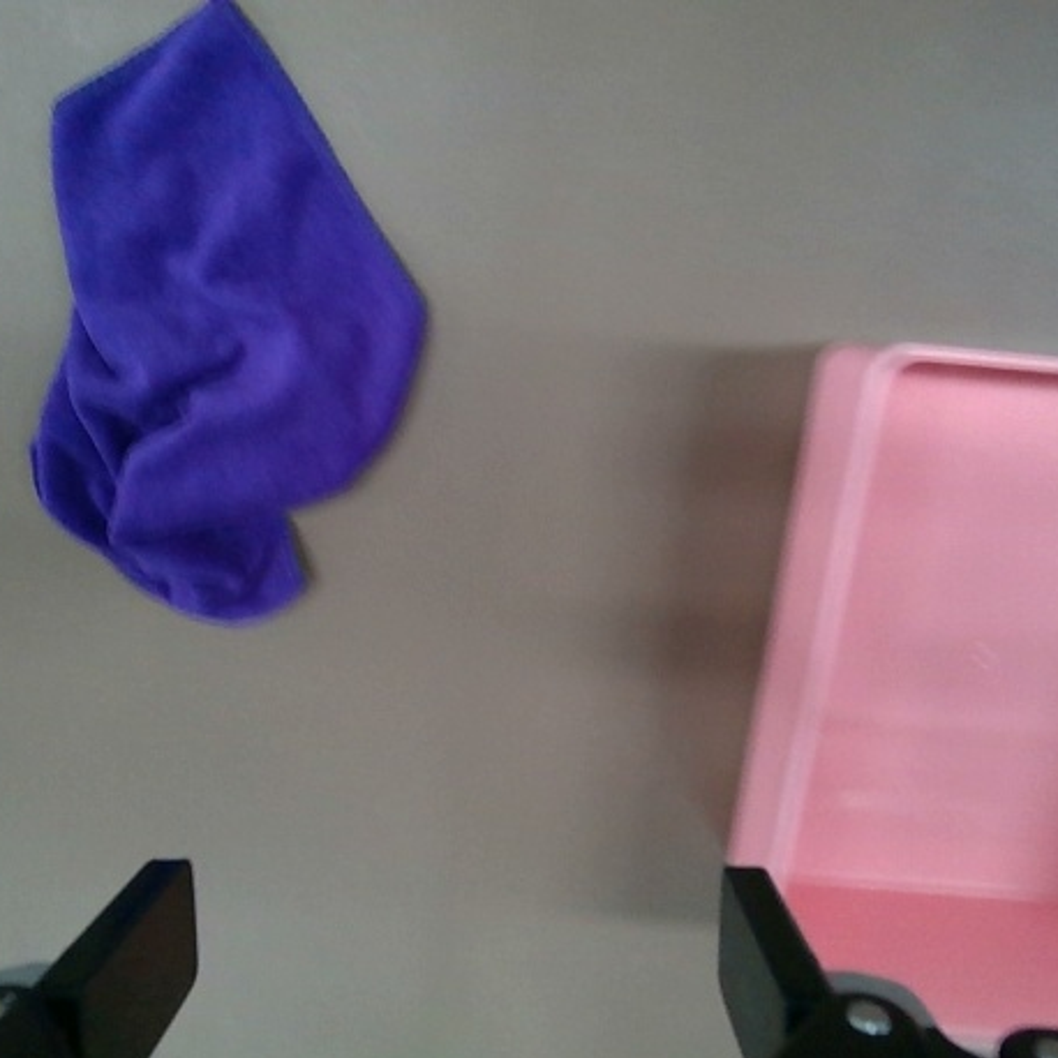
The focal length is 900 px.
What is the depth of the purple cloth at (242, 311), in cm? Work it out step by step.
Real span ≈ 16.1 cm
Edges: (74, 301), (424, 322)
Span in pixels = √((424 - 74)² + (322 - 301)²) = 351 px
Distance from the camera = focal length × real span / span in pixels = 900 × 16.1 / 351 = 41.3 cm
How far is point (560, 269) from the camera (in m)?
0.410
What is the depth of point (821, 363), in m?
0.420
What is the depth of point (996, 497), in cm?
43.5
